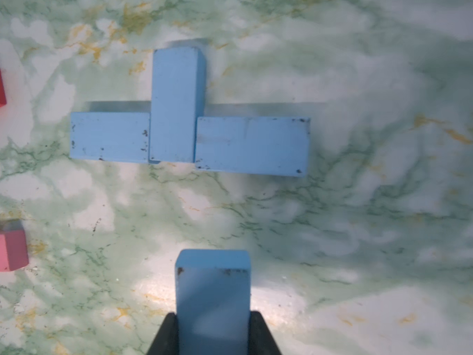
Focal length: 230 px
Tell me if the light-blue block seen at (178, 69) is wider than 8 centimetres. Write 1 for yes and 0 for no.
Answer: 0
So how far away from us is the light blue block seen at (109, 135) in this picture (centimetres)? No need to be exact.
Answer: Roughly 15 centimetres.
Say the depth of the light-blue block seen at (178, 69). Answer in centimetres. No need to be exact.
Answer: Roughly 13 centimetres.
